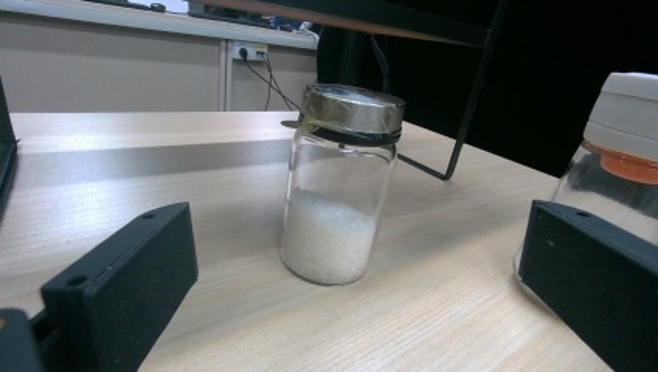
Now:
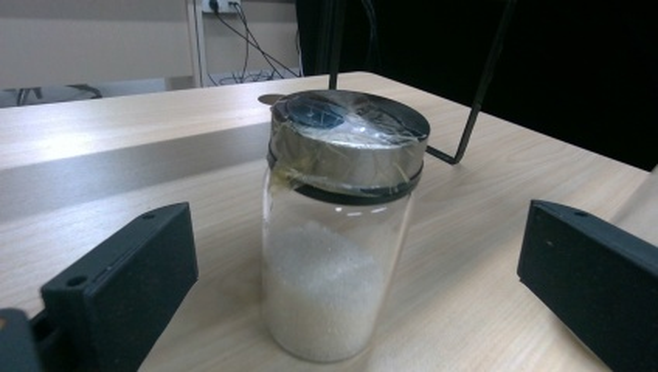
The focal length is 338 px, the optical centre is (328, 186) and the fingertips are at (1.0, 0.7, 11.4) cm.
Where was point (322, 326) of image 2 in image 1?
[326, 247]
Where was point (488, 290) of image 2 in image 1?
[461, 260]
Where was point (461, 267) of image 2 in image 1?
[440, 244]
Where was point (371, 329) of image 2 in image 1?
[364, 261]
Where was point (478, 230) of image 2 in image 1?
[459, 223]
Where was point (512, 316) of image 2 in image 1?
[478, 277]
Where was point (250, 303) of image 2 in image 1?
[271, 246]
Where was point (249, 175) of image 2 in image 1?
[264, 173]
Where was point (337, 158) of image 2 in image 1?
[344, 109]
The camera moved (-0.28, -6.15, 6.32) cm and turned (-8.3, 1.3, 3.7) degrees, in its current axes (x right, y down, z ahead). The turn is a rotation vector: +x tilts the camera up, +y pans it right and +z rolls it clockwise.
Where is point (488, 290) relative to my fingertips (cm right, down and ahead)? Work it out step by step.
In image 1: (461, 260)
Lens distortion: small
With the camera's turn undone = (461, 260) rotated by (8.3, -1.3, -3.7) degrees = (453, 201)
Disparity in y = 201 - 290 = -89 px
Pixels from centre = 201 - 186 = 15 px
Depth = (focal length * move down - pixels from centre * move ahead) / disparity = (338 * (-6.15) - 15 * 6.32) / (-89) = (-2078.7 - 94.8) / (-89) = -2173.5 / (-89) = 24.4 cm
Right of the camera = (x - centre x) * depth / focal length = (488 - 328) * 24.4 / 338 = 11.6 cm
Down from the camera = (y - centre y) * depth / focal length = (290 - 186) * 24.4 / 338 = 7.5 cm
Offset = (right, down, depth) - fingertips = (11.6, 7.5, 24.4) - (1.0, 0.7, 11.4) = (10.6, 6.8, 13.0) cm
Between the fingers? no
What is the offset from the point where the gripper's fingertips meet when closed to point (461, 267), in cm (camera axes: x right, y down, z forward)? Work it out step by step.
In image 1: (440, 244)
Lens distortion: small
With the camera's turn undone = (440, 244) rotated by (8.3, -1.3, -3.7) degrees = (432, 187)
Disparity in y = 187 - 267 = -80 px
Pixels from centre = 187 - 186 = 1 px
Depth = (focal length * move down - pixels from centre * move ahead) / disparity = (338 * (-6.15) - 1 * 6.32) / (-80) = (-2078.7 - 6.32) / (-80) = -2085.02 / (-80) = 26.1 cm
Right of the camera = (x - centre x) * depth / focal length = (461 - 328) * 26.1 / 338 = 10.3 cm
Down from the camera = (y - centre y) * depth / focal length = (267 - 186) * 26.1 / 338 = 6.3 cm
Offset = (right, down, depth) - fingertips = (10.3, 6.3, 26.1) - (1.0, 0.7, 11.4) = (9.3, 5.6, 14.7) cm
Between the fingers? no
